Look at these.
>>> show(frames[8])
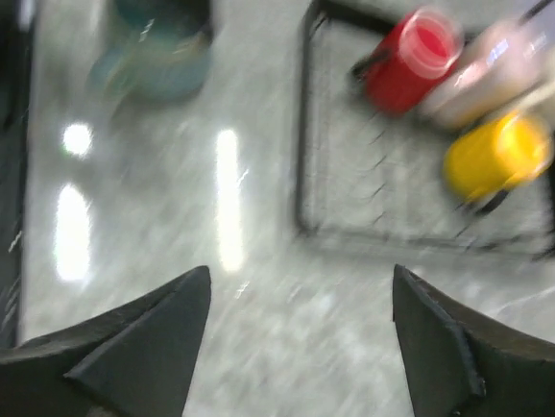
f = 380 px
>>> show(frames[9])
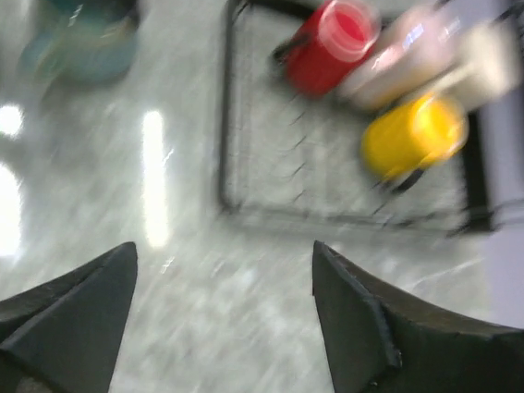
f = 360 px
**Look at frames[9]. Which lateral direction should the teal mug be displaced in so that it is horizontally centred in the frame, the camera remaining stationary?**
right

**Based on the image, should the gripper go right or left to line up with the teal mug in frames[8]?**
left

